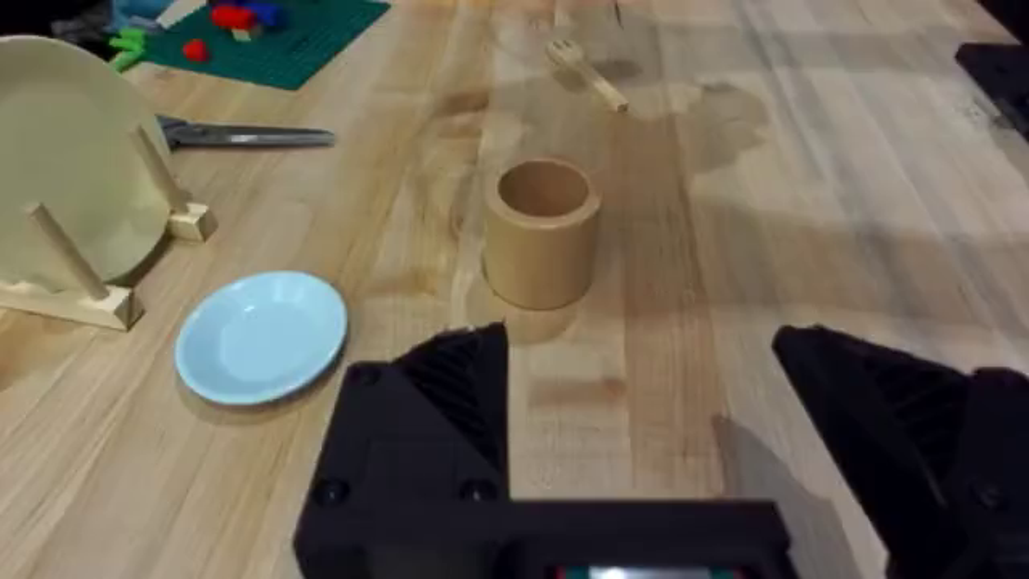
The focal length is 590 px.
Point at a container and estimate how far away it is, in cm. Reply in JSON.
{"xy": [261, 332], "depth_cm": 28.7}
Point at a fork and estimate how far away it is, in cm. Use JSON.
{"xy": [587, 73], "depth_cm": 45.9}
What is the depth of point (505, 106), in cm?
43.3
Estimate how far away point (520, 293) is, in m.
0.297
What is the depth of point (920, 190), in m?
0.370
